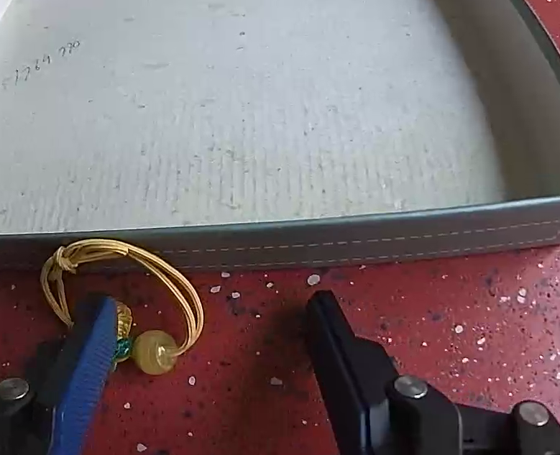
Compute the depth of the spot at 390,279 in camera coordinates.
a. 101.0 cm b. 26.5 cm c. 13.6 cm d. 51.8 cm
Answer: c
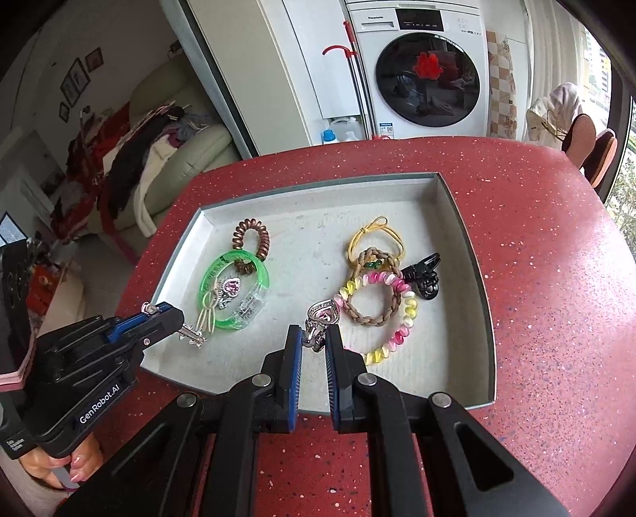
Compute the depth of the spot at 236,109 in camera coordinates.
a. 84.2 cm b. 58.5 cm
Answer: a
